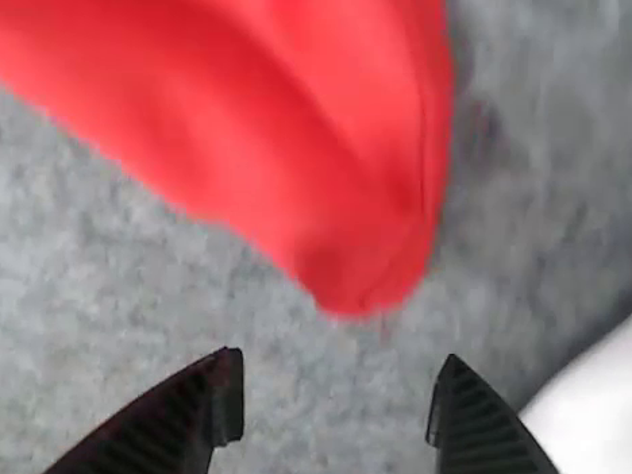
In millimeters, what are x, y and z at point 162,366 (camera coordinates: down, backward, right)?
(37, -171, -44)

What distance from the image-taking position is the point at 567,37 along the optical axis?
0.427ft

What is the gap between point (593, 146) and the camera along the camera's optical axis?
0.140 m

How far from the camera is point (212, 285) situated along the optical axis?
0.518 feet

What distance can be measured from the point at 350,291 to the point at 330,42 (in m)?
0.060

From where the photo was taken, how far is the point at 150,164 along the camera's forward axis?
5.56 inches

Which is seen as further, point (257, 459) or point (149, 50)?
point (257, 459)

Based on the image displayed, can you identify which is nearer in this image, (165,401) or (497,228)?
(165,401)

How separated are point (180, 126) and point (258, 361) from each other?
0.227 ft

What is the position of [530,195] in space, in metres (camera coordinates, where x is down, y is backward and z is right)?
(-0.009, -0.146, 0.049)

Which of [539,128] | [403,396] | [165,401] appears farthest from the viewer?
[403,396]

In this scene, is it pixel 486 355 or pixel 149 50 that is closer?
pixel 149 50

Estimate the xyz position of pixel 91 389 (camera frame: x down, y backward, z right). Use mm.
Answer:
(45, -174, -66)

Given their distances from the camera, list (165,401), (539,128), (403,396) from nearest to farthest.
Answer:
(165,401) → (539,128) → (403,396)

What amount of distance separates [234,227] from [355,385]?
0.059m

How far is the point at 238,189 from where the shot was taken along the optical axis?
142 mm

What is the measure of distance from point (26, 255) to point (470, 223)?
0.112 meters

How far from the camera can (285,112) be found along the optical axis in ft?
0.446

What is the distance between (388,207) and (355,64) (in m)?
0.033

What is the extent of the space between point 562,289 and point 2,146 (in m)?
0.140

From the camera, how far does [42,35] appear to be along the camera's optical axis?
5.04 inches

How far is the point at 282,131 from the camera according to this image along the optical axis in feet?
0.449

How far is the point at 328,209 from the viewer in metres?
0.143
